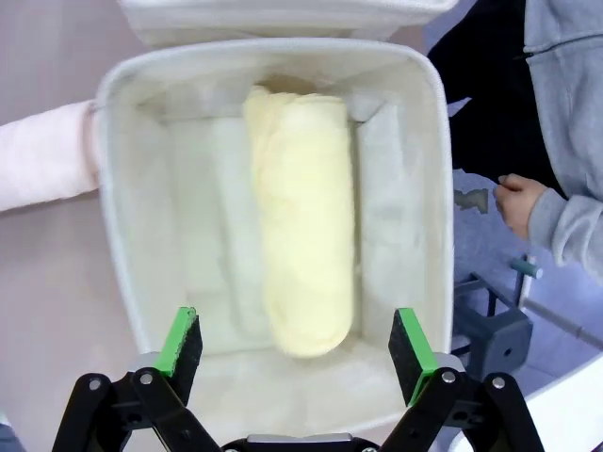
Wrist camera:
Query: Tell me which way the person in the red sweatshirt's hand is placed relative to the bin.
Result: The sweatshirt is grey, not red, and the hand is to the right of the bin.
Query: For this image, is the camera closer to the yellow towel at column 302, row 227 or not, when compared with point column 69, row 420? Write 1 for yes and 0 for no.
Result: 0
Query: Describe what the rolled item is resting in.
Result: It is resting in a pale, fabric-lined bin with rounded corners.
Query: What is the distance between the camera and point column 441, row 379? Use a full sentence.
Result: The distance between the camera and point column 441, row 379 comes out to 9.0 centimetres.
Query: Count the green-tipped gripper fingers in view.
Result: Two green-tipped fingers.
